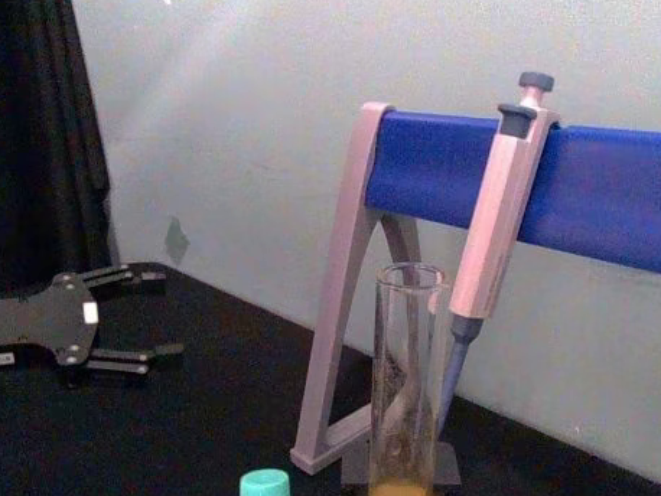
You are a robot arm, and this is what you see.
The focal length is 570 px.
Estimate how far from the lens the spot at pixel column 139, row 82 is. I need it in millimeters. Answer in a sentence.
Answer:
Looking through the camera, the spot at pixel column 139, row 82 is about 843 mm away.
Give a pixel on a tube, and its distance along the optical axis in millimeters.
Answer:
column 404, row 410, 122 mm
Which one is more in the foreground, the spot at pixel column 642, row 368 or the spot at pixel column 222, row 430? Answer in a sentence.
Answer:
The nearer to the camera, of the spot at pixel column 642, row 368 and the spot at pixel column 222, row 430, is the spot at pixel column 642, row 368.
